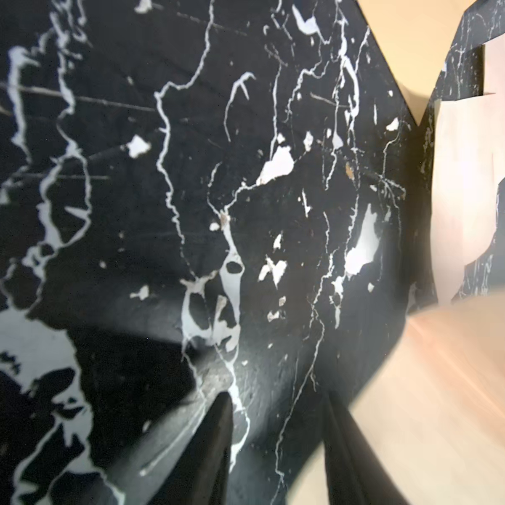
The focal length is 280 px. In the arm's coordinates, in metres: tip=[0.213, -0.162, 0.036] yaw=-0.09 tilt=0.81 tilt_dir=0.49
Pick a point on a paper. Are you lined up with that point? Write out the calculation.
Paper: at (413, 27)
Where the gripper would land if it went straight down: (238, 376)
Gap right in the image ≈ 0.131 m
Gap up in the image ≈ 0.177 m
Image right, in the arm's axes = (cos(yaw), sin(yaw)) = (cos(-0.09), sin(-0.09)) = (0.996, -0.090)
Image up, in the arm's axes = (-sin(yaw), cos(yaw)) = (0.090, 0.996)
Move = gap right * image right + gap up * image up = 0.131 * (0.996, -0.090) + 0.177 * (0.090, 0.996) = (0.146, 0.165) m
Goal = tip + move = (0.213, -0.162) + (0.146, 0.165) = (0.359, 0.003) m
Distance to move = sqrt(0.146^2 + 0.165^2) = 0.220 m
Lined up (within 0.02 m)? 0.220 >= 0.02, so no
